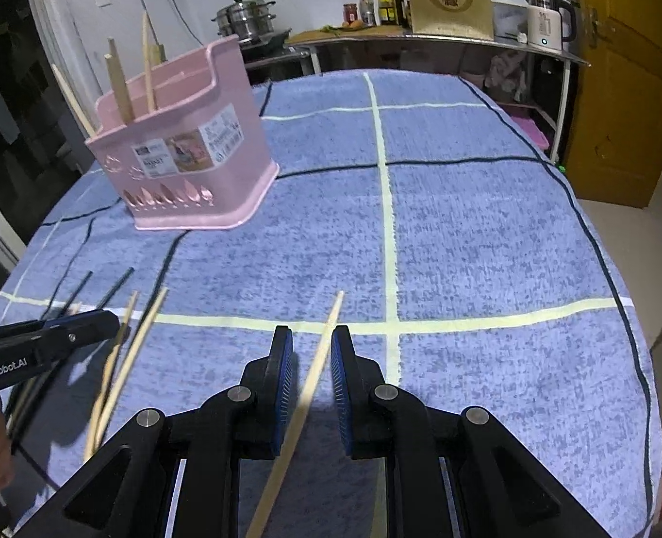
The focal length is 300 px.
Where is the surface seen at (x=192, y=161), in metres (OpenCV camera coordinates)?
(-0.099, -0.077, 0.189)

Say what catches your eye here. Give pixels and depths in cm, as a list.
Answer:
- single bamboo chopstick (319, 362): 14.8 cm
- blue checked tablecloth (481, 236): 18.0 cm

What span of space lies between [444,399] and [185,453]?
113 millimetres

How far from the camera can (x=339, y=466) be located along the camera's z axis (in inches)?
4.45

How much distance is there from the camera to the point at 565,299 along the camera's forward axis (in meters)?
0.14

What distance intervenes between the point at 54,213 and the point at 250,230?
18.89 inches

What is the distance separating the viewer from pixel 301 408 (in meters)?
0.13

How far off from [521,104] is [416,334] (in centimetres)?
149.9

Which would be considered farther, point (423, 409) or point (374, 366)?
point (374, 366)

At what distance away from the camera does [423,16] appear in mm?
724

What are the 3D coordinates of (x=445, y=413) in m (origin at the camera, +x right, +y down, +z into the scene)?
(0.033, 0.041, 0.074)

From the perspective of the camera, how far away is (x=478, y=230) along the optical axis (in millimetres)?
184

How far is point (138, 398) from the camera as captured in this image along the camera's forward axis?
144 millimetres

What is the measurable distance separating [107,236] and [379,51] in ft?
4.46

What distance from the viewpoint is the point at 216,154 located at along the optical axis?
0.622ft

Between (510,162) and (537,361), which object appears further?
(510,162)

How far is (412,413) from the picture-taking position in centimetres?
7.1
